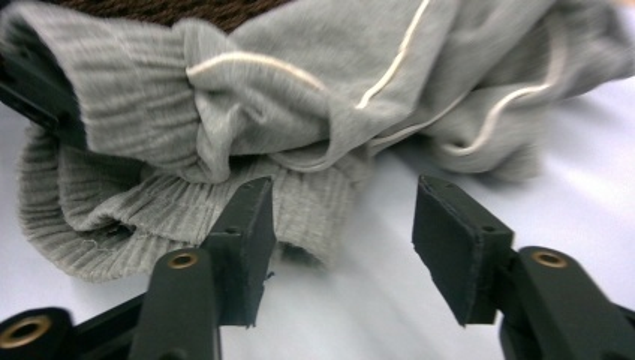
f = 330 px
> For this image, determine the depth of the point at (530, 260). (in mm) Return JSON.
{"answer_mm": 67}
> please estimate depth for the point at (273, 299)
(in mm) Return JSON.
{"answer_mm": 149}
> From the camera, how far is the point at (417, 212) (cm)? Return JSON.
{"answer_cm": 10.2}
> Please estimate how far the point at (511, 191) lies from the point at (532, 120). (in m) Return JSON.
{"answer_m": 0.037}
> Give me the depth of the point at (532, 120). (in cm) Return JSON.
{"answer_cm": 16.2}
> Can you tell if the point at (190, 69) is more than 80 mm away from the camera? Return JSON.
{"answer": true}
